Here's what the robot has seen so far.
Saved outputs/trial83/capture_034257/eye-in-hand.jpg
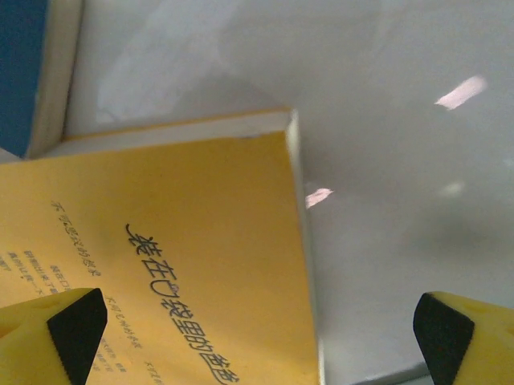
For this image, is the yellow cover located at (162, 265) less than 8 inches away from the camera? yes
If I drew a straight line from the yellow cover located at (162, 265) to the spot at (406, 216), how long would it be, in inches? 3.2 inches
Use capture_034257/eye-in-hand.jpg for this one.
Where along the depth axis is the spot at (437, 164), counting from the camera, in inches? 3.5 inches
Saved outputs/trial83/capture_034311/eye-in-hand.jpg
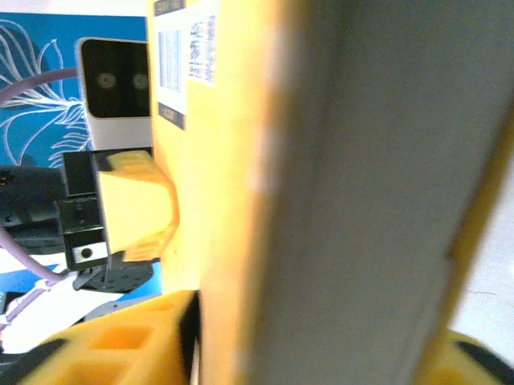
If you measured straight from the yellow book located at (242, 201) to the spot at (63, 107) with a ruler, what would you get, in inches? 30.3 inches
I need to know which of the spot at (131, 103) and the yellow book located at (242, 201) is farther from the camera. the spot at (131, 103)
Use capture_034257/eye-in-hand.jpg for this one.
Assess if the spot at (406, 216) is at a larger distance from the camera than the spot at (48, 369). yes
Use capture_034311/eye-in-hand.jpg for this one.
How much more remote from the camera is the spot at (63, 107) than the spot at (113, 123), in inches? 19.6 inches
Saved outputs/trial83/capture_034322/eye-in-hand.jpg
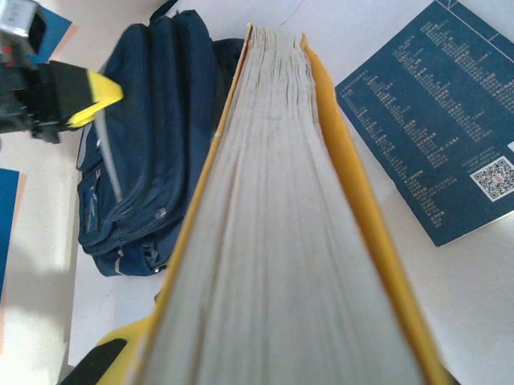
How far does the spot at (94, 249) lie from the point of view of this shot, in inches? 19.5 inches
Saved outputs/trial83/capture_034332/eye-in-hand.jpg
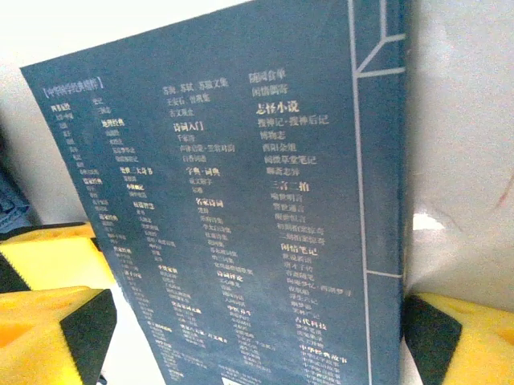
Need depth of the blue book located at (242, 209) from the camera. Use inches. 3.7 inches
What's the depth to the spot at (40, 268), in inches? 6.2 inches
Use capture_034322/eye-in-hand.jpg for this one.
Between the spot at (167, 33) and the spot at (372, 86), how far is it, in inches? 9.1 inches
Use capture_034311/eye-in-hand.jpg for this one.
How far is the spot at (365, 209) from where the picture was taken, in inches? 1.8 inches
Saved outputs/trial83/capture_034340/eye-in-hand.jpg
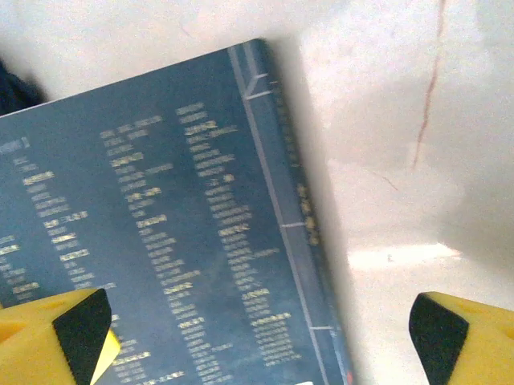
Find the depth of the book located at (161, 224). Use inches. 4.6 inches
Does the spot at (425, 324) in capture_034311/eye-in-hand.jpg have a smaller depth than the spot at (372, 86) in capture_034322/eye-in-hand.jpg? yes
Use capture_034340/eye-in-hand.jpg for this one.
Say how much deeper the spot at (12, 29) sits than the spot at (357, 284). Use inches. 3.7 inches
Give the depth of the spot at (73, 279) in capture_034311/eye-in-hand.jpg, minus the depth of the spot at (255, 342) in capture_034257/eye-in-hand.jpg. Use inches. 7.3 inches
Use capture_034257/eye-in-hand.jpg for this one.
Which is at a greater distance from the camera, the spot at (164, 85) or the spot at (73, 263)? the spot at (73, 263)
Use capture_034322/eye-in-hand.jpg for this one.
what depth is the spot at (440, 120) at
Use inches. 10.1 inches
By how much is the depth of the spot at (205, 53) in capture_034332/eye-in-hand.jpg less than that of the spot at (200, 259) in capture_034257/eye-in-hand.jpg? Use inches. 1.0 inches
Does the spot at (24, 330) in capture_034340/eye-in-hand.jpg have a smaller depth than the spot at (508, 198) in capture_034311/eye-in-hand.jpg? yes
